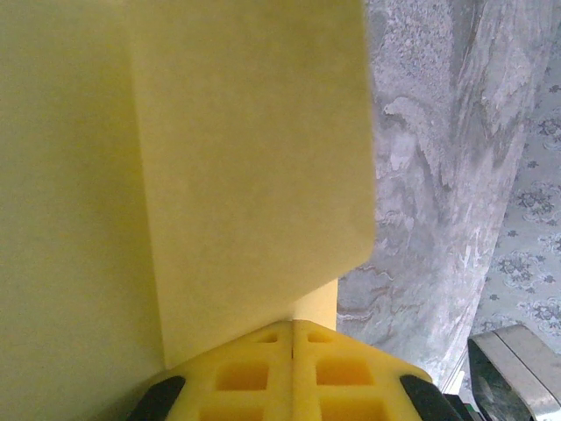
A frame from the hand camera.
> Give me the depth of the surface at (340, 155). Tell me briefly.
3.8 inches from the camera.
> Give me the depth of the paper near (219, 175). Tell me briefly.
2.5 inches from the camera.
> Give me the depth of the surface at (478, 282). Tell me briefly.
17.7 inches from the camera.
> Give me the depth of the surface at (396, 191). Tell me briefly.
5.4 inches from the camera.
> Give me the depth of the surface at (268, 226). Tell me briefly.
3.0 inches from the camera.
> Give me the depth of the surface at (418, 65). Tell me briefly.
4.9 inches from the camera.
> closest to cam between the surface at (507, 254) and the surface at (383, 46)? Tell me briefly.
The surface at (383, 46).
